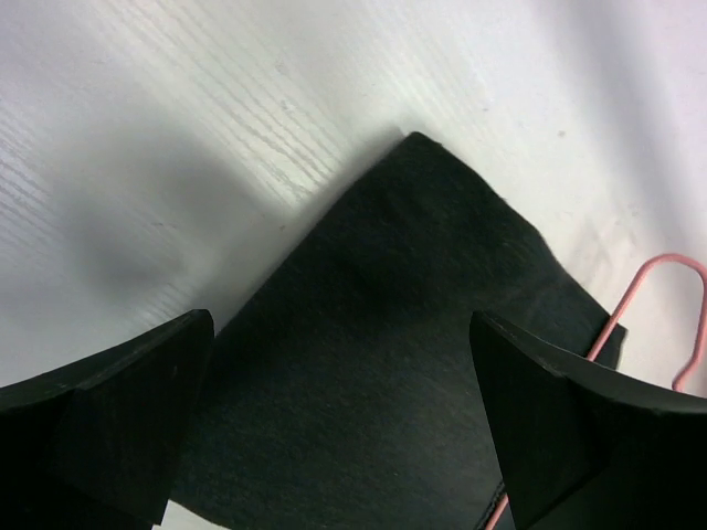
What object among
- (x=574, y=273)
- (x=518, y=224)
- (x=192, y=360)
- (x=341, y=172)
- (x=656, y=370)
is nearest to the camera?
(x=192, y=360)

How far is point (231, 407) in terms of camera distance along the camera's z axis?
0.176 metres

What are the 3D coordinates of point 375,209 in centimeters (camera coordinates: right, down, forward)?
(0.8, -2.6, 18.0)

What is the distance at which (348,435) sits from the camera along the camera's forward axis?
0.205 meters

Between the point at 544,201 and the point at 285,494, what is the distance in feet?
0.655

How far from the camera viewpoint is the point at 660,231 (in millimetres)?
295

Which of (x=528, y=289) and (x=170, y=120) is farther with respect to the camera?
(x=528, y=289)

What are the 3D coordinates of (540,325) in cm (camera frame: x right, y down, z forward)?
(10.4, 3.0, 24.2)

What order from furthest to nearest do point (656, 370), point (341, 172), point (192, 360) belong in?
point (656, 370), point (341, 172), point (192, 360)

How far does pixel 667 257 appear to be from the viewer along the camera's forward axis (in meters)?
0.308

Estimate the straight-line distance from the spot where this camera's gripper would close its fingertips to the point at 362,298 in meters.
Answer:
0.040

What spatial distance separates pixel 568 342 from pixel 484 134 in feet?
0.452

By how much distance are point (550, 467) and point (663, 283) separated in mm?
296

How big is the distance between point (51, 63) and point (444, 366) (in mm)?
198

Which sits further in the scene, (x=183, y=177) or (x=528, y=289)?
(x=528, y=289)

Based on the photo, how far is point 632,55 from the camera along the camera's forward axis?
0.236 metres

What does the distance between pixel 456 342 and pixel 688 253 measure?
23.0cm

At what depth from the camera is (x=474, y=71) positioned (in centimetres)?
19.4

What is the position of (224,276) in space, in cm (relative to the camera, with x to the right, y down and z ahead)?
(-5.2, 0.2, 16.9)

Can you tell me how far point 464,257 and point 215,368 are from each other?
4.73 inches

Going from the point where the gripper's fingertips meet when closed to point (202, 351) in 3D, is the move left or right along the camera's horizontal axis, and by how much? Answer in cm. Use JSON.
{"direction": "left", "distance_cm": 4.5}

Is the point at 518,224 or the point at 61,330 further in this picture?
the point at 518,224

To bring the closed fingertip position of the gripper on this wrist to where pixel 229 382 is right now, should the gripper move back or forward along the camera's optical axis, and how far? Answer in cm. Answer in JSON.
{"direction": "forward", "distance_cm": 2.4}

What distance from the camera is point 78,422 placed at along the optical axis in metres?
0.080

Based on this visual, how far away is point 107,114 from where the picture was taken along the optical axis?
0.138m

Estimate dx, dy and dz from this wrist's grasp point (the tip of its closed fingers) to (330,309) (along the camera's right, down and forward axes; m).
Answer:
(-0.005, 0.000, 0.034)

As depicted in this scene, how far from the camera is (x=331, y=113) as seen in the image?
0.170m
